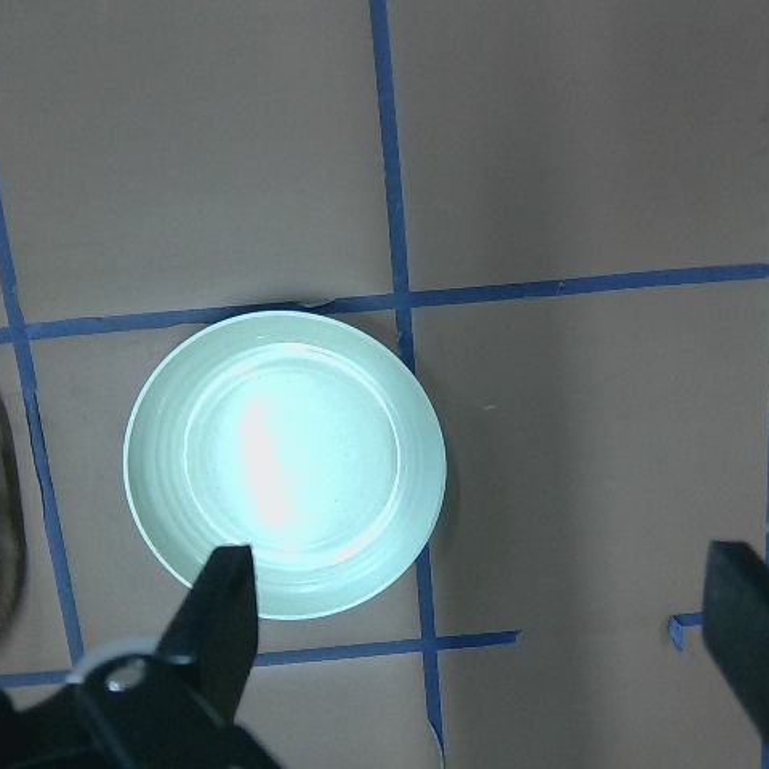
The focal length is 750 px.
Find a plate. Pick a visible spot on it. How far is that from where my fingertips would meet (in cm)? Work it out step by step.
Where the fingertips would meet: pixel (478, 563), depth ≈ 15.9 cm
Plate: pixel (285, 439), depth ≈ 48.0 cm
Ahead = object depth − fingertip depth = 48.0 − 15.9 = 32.1 cm
Right of the fingertips ≈ -10.0 cm
Down from the fingertips ≈ -0.2 cm
Total distance = √(ahead² + right² + down²) = √(32.1² + (-10.0)² + (-0.2)²) = 33.6 cm
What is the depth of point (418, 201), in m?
0.458
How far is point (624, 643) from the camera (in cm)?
52.3
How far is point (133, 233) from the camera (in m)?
0.456
